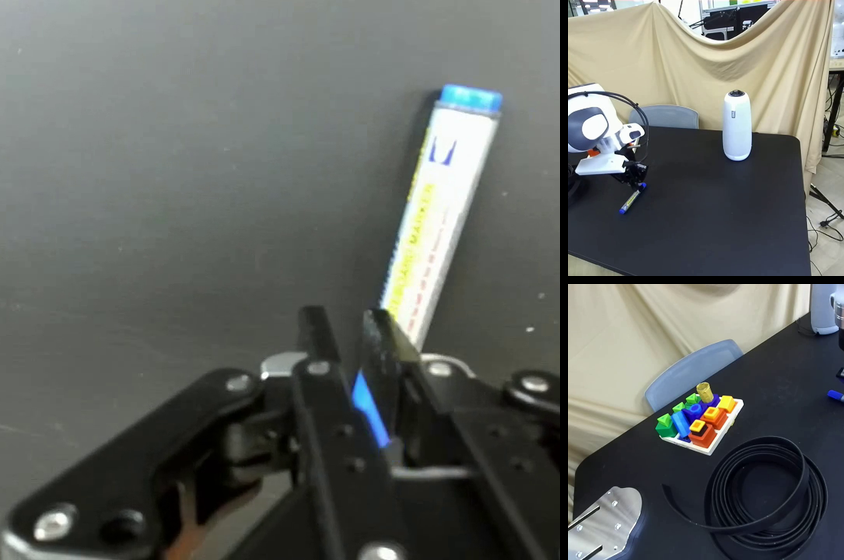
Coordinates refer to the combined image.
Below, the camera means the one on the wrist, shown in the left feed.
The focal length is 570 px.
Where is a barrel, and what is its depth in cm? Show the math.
Location: (441, 209)
Endpoints: (405, 206), (464, 222)
Size in the image = √((464 − 405)² + (222 − 206)²) = 61 px
Real size ≈ 1.9 cm
Depth = focal length × real size / size in the image = 570 × 1.9 / 61 = 17.8 cm
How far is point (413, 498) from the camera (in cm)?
9.0
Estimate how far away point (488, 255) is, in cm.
19.5
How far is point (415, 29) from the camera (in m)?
0.172
